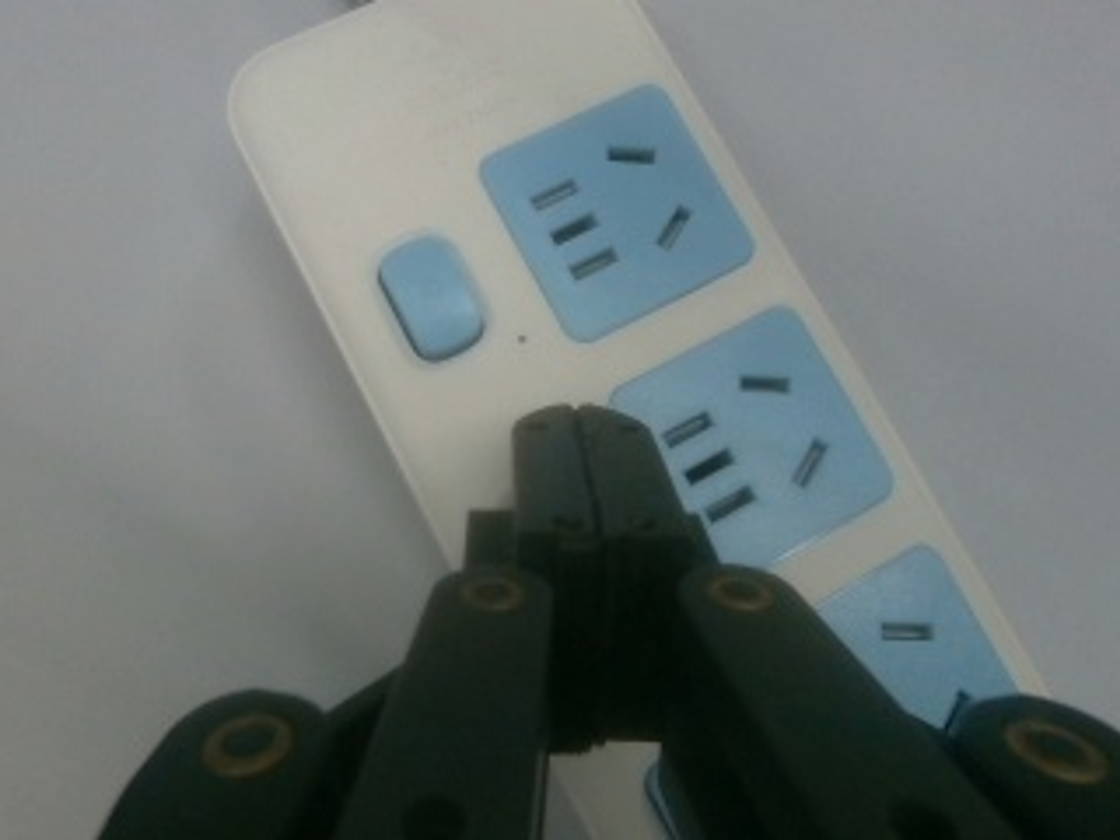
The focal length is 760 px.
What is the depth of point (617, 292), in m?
0.117
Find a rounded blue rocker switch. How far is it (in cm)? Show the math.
Location: (428, 295)
Opposite edges: (405, 242), (460, 352)
Size in the image = √((460 − 405)² + (352 − 242)²) = 123 px
True size ≈ 1.9 cm
Depth = focal length × true size ÷ size in the image = 760 × 1.9 ÷ 123 = 11.7 cm
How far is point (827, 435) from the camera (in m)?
0.115
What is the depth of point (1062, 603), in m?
0.146
